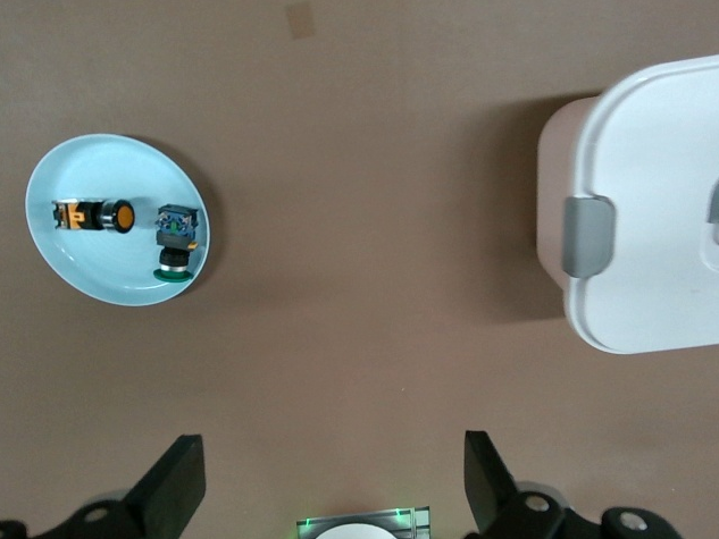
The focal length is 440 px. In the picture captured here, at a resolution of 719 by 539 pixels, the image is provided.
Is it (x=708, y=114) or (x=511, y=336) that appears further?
(x=511, y=336)

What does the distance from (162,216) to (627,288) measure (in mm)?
434

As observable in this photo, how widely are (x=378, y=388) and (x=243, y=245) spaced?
0.25m

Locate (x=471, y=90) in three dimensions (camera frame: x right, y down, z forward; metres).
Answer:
(0.113, -0.180, 0.440)

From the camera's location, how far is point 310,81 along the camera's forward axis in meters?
0.43

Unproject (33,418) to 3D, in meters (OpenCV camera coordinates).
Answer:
(-0.415, 0.190, 0.559)

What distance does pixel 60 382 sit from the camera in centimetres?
54.3

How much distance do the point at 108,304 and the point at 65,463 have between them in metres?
0.25

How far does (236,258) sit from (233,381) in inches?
6.49

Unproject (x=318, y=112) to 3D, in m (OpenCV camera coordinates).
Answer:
(-0.041, -0.157, 0.443)

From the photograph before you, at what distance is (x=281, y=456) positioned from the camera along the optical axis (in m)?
0.59

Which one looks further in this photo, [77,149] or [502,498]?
[77,149]

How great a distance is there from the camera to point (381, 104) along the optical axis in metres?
0.44

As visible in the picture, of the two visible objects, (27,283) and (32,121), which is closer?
(32,121)

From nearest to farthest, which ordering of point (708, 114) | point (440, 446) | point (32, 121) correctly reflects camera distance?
1. point (708, 114)
2. point (32, 121)
3. point (440, 446)

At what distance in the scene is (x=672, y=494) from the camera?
2.109 ft

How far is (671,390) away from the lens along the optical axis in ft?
1.89

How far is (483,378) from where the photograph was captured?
56.1 cm

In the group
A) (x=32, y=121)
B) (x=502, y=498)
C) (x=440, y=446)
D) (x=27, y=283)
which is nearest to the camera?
(x=502, y=498)

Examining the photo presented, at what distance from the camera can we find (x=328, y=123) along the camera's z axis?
447mm

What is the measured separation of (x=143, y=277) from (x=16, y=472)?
35.1 centimetres

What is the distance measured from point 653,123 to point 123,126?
467 mm

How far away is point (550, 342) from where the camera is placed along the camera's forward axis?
0.55 meters
